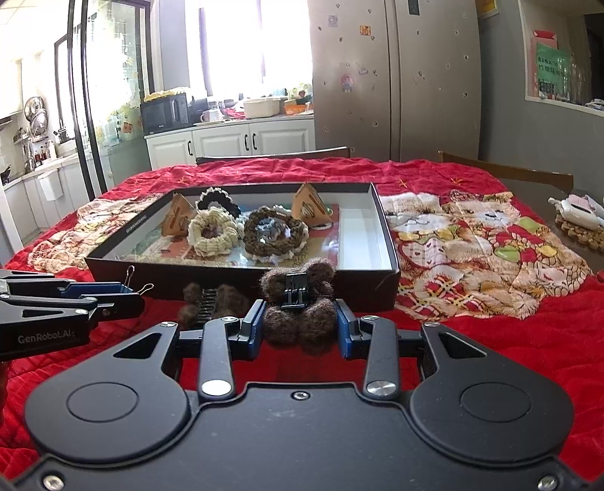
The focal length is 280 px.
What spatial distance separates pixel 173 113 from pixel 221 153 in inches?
19.98

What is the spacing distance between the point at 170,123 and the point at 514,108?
7.243ft

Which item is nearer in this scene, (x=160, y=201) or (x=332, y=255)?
(x=332, y=255)

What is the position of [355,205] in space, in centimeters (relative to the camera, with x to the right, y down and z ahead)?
(7.9, -4.6, 39.8)

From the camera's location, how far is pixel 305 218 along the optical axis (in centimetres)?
33.5

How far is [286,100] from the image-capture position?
6.054 ft

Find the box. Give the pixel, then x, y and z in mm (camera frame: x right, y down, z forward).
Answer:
(362, 285), at (47, 36, 207)

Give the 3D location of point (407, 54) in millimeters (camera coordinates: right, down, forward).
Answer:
(535, -911, 1112)

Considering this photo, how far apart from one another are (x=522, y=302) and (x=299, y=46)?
2262mm

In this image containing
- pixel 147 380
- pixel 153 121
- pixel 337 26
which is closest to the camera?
pixel 147 380

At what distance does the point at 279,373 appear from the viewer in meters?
0.174

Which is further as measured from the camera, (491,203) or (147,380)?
(491,203)

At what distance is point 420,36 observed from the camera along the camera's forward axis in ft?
3.442

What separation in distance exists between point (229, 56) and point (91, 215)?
6.858ft

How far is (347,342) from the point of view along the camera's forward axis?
0.095 meters

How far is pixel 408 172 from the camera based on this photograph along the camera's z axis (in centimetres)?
54.7

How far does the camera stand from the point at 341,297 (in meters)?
0.213

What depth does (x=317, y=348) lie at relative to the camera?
12.2 centimetres
